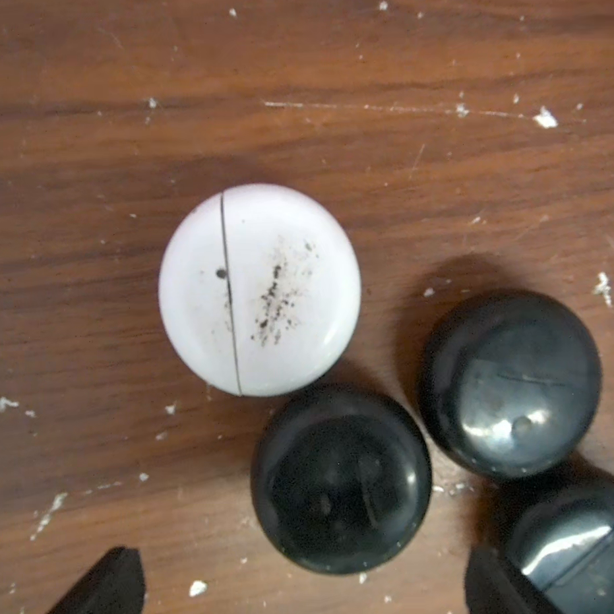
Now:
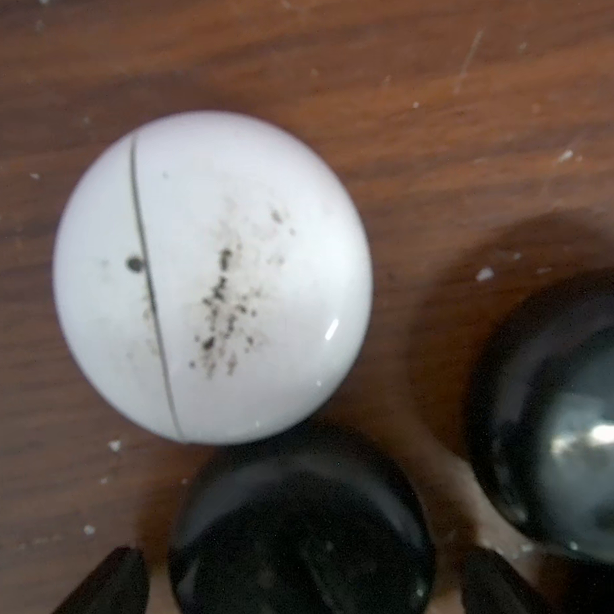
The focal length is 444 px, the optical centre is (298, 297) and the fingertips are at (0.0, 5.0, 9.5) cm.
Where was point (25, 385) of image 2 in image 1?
[107, 363]
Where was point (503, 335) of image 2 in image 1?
[439, 332]
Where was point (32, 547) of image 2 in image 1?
[96, 492]
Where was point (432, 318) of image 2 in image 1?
[395, 321]
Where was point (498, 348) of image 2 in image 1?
[436, 340]
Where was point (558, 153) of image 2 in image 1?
[471, 218]
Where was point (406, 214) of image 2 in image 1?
[380, 252]
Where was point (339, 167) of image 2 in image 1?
[339, 219]
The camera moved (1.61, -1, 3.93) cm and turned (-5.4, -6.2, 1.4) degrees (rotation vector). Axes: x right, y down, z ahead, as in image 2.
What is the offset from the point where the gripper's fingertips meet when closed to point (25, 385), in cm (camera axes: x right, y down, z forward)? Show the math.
In image 1: (107, 363)
Lens distortion: small
Corrected for the turn = (107, 363) rotated by (5.4, 6.2, -1.4) degrees = (164, 323)
Disparity in x = 164 - 25 = 139 px
Pixels from centre = 164 - 298 = -134 px
Depth = (focal length × move right - pixels from centre × move ahead) / disparity = (444 × 1.61 - (-134) × 3.93) / 139 = (714.84 - (-526.62)) / 139 = 1241.46 / 139 = 8.9 cm
Right of the camera ≈ -5.5 cm
Down from the camera ≈ 1.6 cm
From the fingertips = (right, down, depth) - fingertips = (-5.5, 1.6, 8.9) - (0.0, 5.0, 9.5) = (-5.5, -3.4, -0.6) cm
Would closing now pinch that exact spot? no
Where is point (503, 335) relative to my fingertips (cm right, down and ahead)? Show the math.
In image 1: (439, 332)
Lens distortion: small
Corrected for the turn = (439, 332) rotated by (5.4, 6.2, -1.4) degrees = (494, 286)
Disparity in y = 286 - 335 = -49 px
Pixels from centre = 286 - 297 = -11 px
Depth = (focal length × move down - pixels from centre × move ahead) / disparity = (444 × (-1) - (-11) × 3.93) / (-49) = (-444 - (-43.23)) / (-49) = -400.77 / (-49) = 8.2 cm
Right of the camera = (x - centre x) × depth / focal length = (503 - 298) × 8.2 / 444 = 3.8 cm
Down from the camera = (y - centre y) × depth / focal length = (335 - 297) × 8.2 / 444 = 0.7 cm
From the fingertips = (right, down, depth) - fingertips = (3.8, 0.7, 8.2) - (0.0, 5.0, 9.5) = (3.8, -4.3, -1.3) cm
Would closing now pinch that exact spot? no
